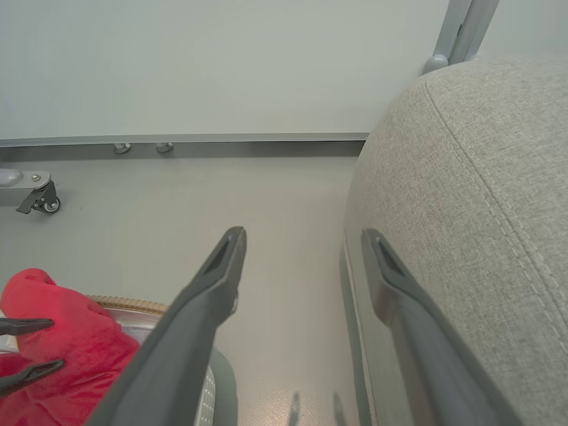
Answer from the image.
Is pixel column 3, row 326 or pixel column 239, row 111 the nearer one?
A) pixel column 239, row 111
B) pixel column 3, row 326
B) pixel column 3, row 326
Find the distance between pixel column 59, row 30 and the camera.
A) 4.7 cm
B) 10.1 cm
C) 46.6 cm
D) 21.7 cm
C) 46.6 cm
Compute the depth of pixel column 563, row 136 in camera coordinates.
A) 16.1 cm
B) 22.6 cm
A) 16.1 cm
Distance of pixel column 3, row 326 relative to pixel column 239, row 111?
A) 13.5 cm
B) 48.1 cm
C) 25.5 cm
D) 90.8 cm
B) 48.1 cm
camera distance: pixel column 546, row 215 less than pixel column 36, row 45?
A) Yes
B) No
A) Yes
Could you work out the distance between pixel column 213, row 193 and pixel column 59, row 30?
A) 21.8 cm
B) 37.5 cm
B) 37.5 cm
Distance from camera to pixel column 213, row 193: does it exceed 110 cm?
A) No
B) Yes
A) No
